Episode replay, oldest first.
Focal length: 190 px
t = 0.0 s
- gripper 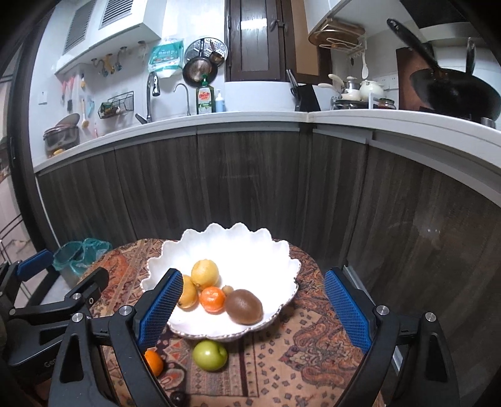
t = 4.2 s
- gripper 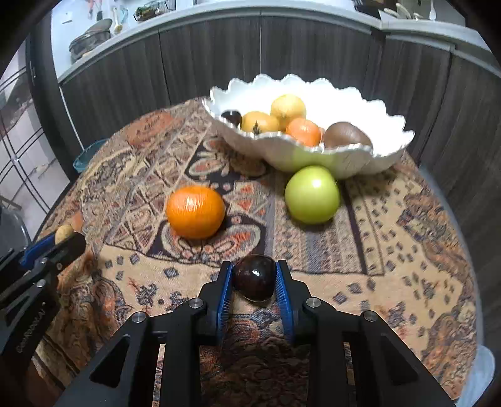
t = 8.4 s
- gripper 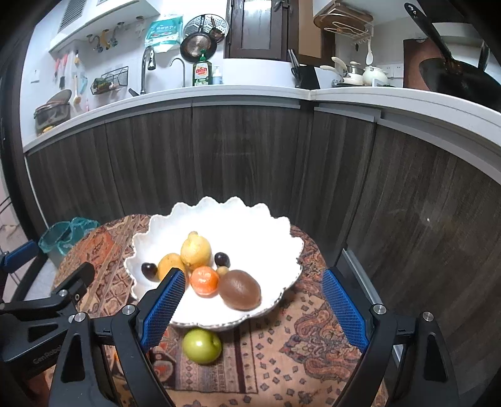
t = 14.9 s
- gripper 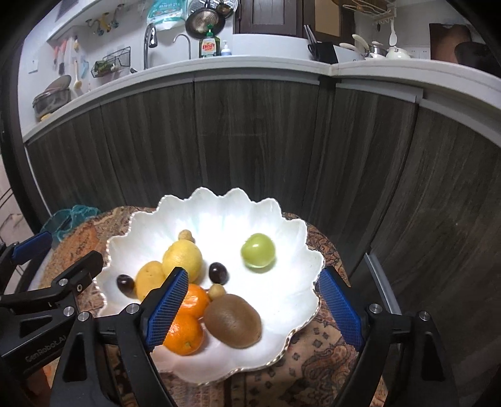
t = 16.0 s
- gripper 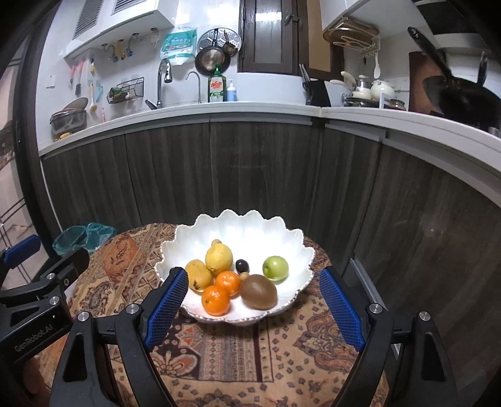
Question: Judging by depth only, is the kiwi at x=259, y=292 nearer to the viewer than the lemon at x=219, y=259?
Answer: yes

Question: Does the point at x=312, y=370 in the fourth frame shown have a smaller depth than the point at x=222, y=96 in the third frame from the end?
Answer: yes

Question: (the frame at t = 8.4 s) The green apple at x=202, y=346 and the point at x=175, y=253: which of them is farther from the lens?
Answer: the point at x=175, y=253

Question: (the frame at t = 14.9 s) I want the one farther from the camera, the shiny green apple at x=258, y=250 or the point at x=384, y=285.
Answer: the point at x=384, y=285

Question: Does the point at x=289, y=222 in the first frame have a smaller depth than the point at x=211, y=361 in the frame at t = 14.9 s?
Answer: no

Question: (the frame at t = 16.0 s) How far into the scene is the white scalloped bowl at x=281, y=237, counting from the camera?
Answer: 410 mm

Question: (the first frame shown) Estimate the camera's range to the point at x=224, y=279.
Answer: 380 mm

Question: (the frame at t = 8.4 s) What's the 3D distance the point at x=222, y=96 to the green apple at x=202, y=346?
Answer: 700 mm

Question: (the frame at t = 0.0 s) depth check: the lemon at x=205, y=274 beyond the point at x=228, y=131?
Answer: no

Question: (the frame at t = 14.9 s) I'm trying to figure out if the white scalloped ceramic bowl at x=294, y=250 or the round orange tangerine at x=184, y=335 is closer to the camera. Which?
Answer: the round orange tangerine

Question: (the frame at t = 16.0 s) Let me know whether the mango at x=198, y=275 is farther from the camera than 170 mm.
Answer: yes

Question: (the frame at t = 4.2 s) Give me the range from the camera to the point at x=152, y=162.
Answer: 231 mm

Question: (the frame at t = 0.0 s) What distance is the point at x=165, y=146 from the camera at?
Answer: 680 mm

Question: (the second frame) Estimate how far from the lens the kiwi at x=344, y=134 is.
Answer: 180 mm

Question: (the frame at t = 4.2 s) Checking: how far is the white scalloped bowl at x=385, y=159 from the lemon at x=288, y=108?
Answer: 142 mm

